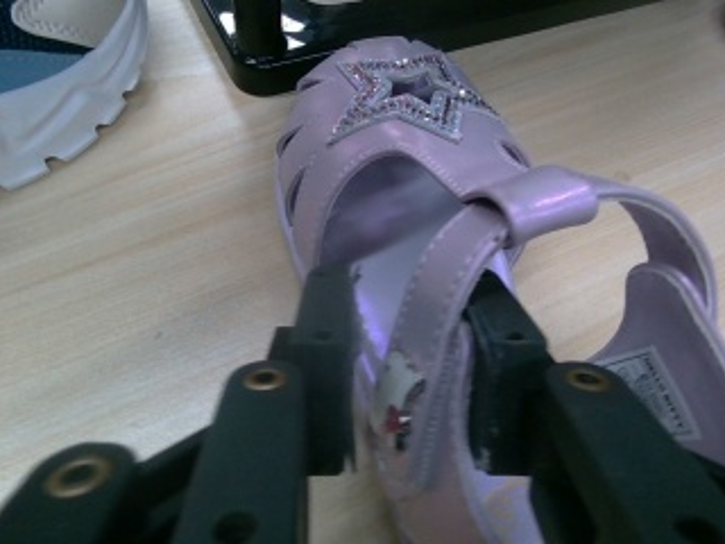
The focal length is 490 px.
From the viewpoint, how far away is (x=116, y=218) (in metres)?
0.15

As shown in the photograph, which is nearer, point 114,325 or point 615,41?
point 114,325

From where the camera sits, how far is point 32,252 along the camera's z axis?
0.14 m

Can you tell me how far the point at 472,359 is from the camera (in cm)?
8.2

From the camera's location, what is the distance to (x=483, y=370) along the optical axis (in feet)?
0.25

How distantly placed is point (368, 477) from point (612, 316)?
0.10m

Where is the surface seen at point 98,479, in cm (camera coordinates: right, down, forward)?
(-3.0, 2.4, 5.5)

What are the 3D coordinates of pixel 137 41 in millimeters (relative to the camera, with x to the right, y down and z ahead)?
(-79, -81, 170)

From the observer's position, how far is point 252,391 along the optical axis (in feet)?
0.22

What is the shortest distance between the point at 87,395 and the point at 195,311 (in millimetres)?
35

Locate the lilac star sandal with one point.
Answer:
(404, 227)

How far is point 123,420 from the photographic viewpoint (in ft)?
0.41

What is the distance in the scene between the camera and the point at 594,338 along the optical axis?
0.513 feet

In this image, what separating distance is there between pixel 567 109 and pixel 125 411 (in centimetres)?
19.7

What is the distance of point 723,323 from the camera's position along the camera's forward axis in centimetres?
16.6

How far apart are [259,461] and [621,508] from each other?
3.9cm

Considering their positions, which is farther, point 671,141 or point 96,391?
point 671,141

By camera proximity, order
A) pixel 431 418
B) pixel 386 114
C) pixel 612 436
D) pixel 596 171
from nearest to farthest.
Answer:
pixel 612 436 → pixel 431 418 → pixel 386 114 → pixel 596 171
